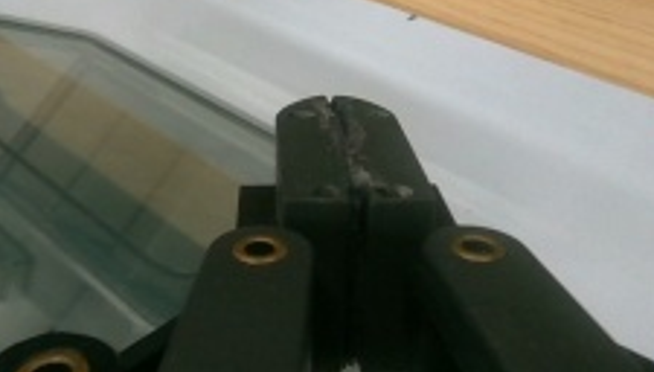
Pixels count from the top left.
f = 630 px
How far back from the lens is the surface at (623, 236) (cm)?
23

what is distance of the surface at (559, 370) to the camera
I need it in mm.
57

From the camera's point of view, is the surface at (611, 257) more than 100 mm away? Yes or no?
Yes

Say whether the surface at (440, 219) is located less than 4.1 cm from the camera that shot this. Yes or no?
No

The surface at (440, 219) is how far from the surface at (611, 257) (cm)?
16

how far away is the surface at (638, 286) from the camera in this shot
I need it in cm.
22

